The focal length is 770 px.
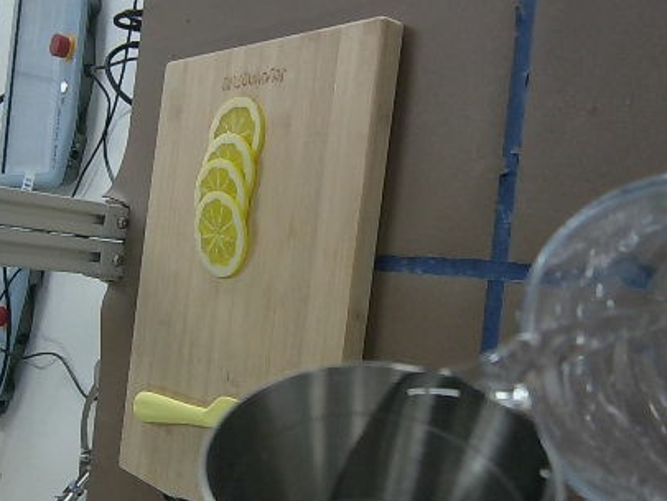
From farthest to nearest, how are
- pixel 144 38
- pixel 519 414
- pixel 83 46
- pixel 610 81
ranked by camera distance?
pixel 83 46, pixel 144 38, pixel 610 81, pixel 519 414

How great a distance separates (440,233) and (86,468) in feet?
2.059

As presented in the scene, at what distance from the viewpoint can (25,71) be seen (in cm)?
107.2

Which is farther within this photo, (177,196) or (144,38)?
(144,38)

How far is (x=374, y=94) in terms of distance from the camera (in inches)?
17.58

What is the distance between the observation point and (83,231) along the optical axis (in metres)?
0.631

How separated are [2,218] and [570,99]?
1.407 feet

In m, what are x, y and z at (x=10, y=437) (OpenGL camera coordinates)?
(-0.454, -0.263, -1.054)

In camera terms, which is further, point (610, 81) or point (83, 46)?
point (83, 46)

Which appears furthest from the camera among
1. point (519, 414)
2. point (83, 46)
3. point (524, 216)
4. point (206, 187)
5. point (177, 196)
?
point (83, 46)

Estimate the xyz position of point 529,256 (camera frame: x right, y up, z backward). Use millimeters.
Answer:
(96, -3, -379)

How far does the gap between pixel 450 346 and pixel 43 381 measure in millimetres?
746

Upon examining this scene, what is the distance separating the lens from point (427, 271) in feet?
1.390

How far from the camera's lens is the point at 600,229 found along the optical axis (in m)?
0.150

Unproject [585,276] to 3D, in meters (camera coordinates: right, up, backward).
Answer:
(0.050, -0.005, -0.156)

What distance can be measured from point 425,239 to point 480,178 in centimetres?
4.6

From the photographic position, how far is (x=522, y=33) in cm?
39.7

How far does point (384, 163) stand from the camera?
45.0 centimetres

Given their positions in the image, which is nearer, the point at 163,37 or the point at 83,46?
the point at 163,37

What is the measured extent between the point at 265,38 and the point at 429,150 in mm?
184

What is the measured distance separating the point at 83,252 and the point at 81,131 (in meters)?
0.384

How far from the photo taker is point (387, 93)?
1.478 ft

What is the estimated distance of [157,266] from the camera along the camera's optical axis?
1.953ft
